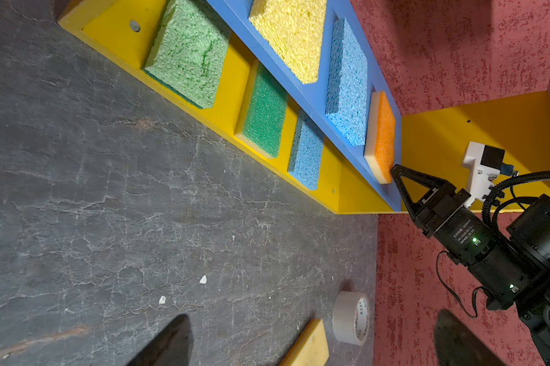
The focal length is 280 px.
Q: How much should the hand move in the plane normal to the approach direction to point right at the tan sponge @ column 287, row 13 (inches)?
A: Aligning the claw with the tan sponge @ column 287, row 13 in the gripper's frame takes 0.7 in to the left and 3.5 in up.
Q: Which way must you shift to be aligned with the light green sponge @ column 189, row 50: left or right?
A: left
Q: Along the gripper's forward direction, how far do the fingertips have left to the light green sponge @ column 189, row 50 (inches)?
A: Looks like 9.9 in.
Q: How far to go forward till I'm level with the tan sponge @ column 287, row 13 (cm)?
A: 18.8 cm from the fingertips.
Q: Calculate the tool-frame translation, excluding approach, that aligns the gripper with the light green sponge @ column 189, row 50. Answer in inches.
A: In the gripper's frame, pointing the fingers straight at the light green sponge @ column 189, row 50 calls for a shift of 4.9 in to the left and 2.3 in up.
